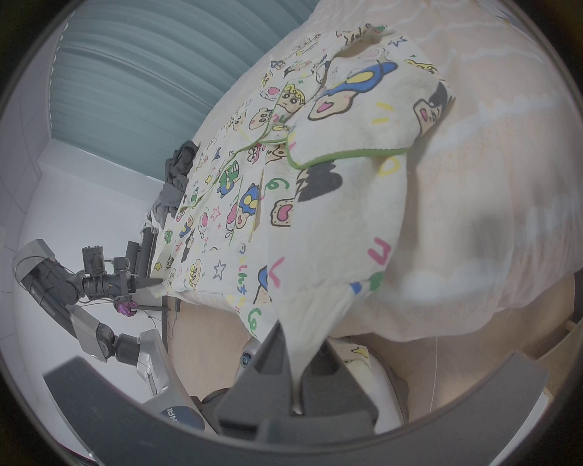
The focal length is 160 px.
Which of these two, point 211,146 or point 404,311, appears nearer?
point 404,311

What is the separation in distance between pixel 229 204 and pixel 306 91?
17.5 centimetres

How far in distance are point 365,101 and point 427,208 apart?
6.3 cm

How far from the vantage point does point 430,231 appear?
0.203 ft

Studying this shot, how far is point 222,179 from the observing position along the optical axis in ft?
0.75

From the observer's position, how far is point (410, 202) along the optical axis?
70mm

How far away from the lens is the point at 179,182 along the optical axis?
0.52 meters

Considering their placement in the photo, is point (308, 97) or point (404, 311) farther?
point (308, 97)

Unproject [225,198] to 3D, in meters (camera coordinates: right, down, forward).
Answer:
(-0.091, -0.048, 0.207)

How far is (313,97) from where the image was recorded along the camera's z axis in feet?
0.51

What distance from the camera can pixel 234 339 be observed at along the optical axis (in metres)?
0.81

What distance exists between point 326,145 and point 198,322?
1602 millimetres

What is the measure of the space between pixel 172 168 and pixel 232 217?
0.71 meters

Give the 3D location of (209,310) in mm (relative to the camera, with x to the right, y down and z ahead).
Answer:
(-638, 604, 1066)

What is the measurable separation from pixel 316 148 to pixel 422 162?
0.201ft

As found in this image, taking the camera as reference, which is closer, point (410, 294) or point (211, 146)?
point (410, 294)

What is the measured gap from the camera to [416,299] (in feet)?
0.21

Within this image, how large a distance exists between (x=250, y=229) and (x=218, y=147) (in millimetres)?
306

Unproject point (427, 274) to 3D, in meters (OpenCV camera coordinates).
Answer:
(0.066, 0.020, 0.060)

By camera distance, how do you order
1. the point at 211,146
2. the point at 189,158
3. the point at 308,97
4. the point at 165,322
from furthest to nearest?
the point at 165,322
the point at 189,158
the point at 211,146
the point at 308,97

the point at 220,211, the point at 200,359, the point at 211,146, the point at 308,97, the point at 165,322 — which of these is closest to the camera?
the point at 308,97

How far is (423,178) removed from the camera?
0.219 ft

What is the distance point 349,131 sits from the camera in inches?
2.50
